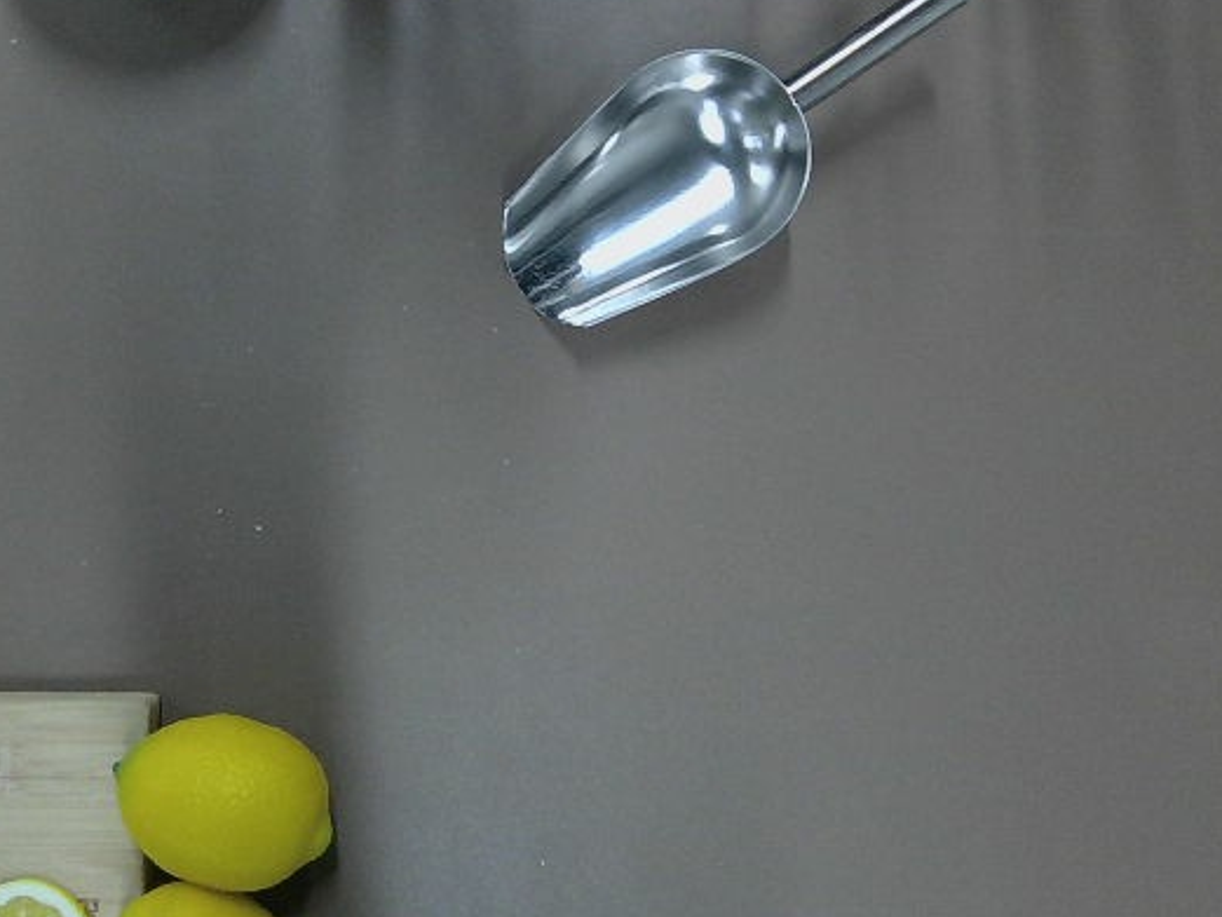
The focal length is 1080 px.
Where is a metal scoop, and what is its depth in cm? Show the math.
Pixel: (688, 167)
Edge pixels: (667, 57), (801, 195)
Size in pixels = sqrt((801 - 667)**2 + (195 - 57)**2) = 192 px
Physical size ~ 8.7 cm
Distance = focal length * physical size / size in pixels = 1080 * 8.7 / 192 = 48.9 cm
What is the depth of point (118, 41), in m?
0.520
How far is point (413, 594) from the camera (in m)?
0.496
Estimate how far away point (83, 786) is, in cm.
46.6
